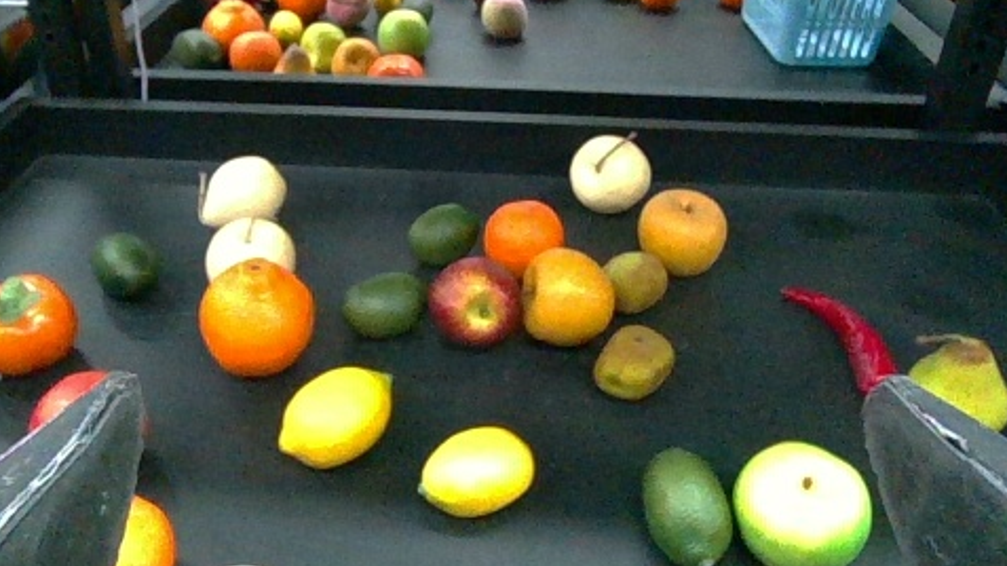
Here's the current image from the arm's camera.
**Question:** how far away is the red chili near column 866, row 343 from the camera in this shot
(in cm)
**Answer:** 71.7 cm

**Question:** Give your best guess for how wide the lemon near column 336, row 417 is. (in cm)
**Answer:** 7.4 cm

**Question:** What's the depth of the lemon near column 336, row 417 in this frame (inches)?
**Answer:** 24.1 in

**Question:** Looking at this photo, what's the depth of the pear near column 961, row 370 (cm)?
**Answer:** 62.1 cm

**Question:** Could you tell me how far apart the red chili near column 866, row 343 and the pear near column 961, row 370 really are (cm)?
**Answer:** 9.9 cm

